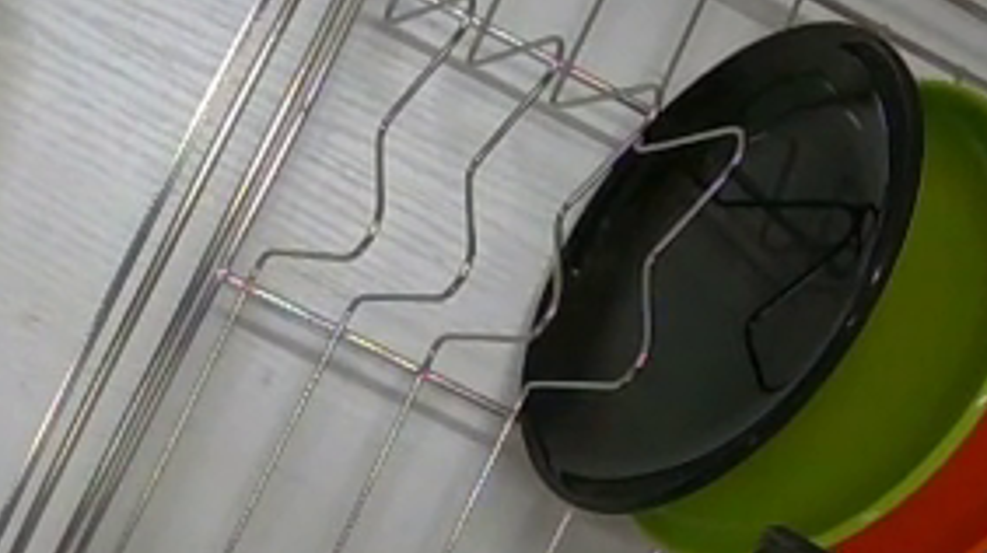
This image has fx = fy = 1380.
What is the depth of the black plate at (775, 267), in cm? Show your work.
Real size ≈ 14.5 cm
Edges: (557, 487), (887, 48)
Size in the image = √((887 − 557)² + (487 − 48)²) = 549 px
Depth = focal length × real size / size in the image = 1380 × 14.5 / 549 = 36.4 cm
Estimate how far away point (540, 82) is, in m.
0.455
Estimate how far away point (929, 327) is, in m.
0.342
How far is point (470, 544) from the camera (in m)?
0.449
